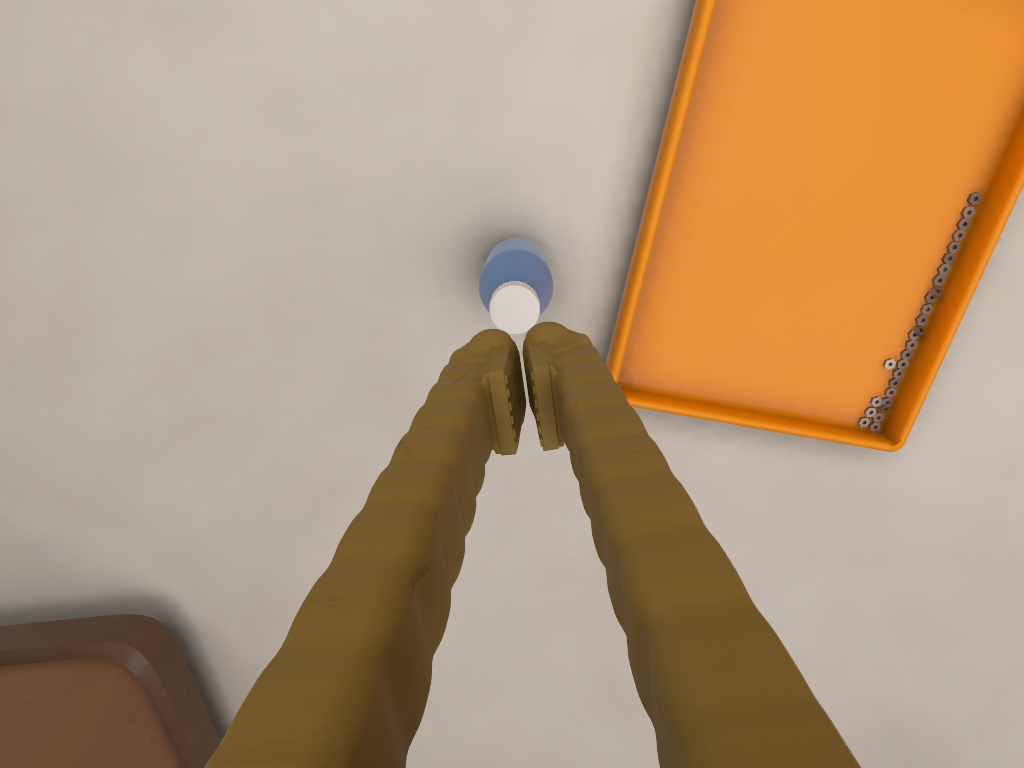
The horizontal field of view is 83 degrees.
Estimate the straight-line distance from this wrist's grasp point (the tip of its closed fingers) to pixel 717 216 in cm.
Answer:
37.1

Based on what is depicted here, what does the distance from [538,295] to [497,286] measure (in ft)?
0.101

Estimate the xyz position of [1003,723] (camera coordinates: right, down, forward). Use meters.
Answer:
(0.628, 0.434, 0.732)

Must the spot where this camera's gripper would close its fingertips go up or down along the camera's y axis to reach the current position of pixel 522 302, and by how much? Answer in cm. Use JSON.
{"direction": "up", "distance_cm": 5.1}

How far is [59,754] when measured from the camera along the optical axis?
0.514 metres

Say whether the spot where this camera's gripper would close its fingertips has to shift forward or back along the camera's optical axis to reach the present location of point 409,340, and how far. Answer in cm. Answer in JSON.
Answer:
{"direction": "forward", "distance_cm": 34.1}

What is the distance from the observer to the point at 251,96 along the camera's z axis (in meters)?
0.502

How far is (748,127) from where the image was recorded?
49.5 centimetres

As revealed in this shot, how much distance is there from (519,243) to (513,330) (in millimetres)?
133

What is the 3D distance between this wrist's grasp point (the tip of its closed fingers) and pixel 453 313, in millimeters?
343

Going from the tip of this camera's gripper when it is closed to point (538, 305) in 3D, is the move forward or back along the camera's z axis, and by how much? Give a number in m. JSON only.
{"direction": "forward", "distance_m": 0.144}

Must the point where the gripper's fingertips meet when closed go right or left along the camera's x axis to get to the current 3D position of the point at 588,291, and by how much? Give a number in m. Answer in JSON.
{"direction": "right", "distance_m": 0.069}

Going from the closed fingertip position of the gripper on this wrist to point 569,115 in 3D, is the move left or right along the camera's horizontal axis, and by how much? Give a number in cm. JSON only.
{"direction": "right", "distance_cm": 4.5}

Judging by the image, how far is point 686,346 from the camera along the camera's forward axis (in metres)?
0.563

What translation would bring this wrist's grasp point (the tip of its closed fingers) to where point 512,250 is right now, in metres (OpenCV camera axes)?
(-0.005, -0.101, 0.212)

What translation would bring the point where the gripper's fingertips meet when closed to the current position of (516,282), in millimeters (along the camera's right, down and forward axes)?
(-2, -66, 151)

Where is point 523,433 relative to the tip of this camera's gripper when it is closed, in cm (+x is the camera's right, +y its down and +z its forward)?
(0.7, 5.5, 37.3)

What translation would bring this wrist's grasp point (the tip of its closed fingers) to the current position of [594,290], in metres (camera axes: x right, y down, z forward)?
(0.075, -0.088, 0.320)

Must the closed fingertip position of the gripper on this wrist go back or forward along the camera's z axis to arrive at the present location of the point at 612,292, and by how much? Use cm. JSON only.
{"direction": "forward", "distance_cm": 32.0}
